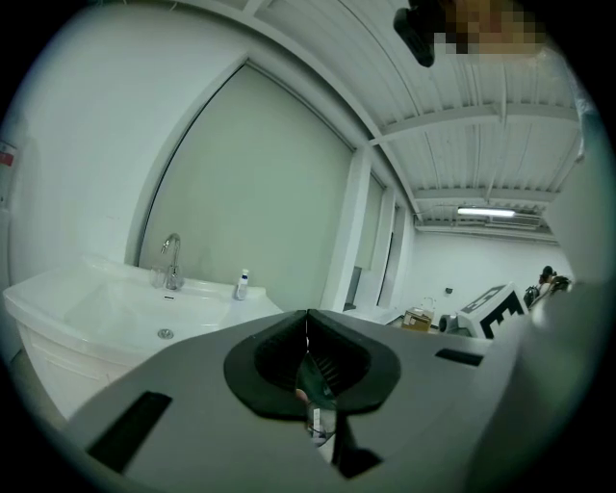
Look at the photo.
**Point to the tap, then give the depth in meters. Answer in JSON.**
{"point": [172, 280], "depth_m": 0.48}

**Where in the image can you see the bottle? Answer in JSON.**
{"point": [243, 286]}

